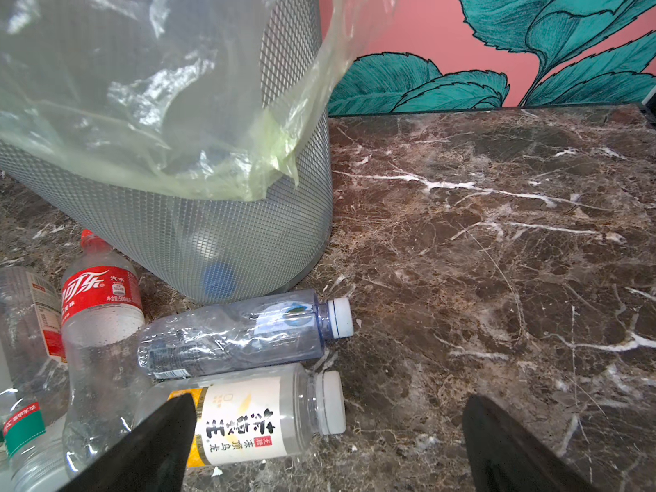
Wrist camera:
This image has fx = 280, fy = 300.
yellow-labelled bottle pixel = x=243, y=421
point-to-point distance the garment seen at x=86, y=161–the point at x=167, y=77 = not visible
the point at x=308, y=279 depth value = 0.30 m
